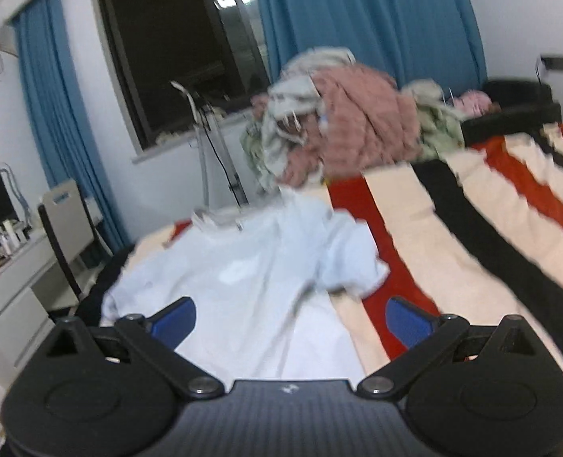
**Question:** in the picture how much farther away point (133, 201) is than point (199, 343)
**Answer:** 4.8 feet

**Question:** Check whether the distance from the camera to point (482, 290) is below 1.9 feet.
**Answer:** yes

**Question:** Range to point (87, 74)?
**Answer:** 4.9 feet

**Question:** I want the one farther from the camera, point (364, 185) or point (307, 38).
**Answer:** point (307, 38)

